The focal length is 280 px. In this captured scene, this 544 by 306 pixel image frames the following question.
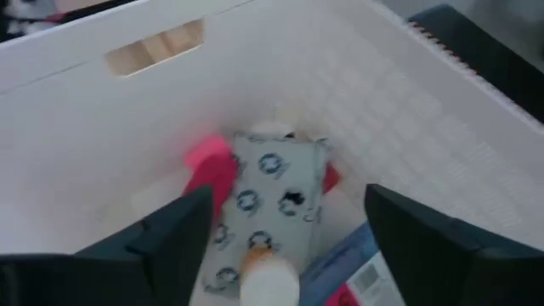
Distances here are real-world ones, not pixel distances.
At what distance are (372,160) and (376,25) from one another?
0.441 feet

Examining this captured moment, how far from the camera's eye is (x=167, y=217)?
75 millimetres

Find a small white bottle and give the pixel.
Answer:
(269, 277)

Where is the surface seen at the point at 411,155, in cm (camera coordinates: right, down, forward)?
(13.0, 0.2, 25.4)

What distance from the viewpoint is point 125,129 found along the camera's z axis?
0.861ft

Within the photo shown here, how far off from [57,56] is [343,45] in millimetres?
230

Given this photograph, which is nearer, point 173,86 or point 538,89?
point 173,86

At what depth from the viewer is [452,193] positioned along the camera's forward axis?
23.6 centimetres

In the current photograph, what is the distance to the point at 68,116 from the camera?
220 mm

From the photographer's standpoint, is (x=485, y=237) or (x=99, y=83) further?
(x=99, y=83)

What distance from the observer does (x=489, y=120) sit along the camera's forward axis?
0.189 m

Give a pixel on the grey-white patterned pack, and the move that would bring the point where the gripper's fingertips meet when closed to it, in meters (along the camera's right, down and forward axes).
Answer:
(263, 200), offset (-0.017, 0.033, 0.192)

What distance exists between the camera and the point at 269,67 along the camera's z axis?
0.318 meters

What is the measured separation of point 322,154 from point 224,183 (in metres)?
0.114

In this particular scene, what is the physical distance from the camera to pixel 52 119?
0.214m

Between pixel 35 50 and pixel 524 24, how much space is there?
201.7 centimetres

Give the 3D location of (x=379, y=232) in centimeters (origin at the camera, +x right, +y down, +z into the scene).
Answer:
(3.8, 2.8, 9.7)

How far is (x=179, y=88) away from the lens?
0.268 metres

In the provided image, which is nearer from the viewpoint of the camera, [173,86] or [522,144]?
[522,144]
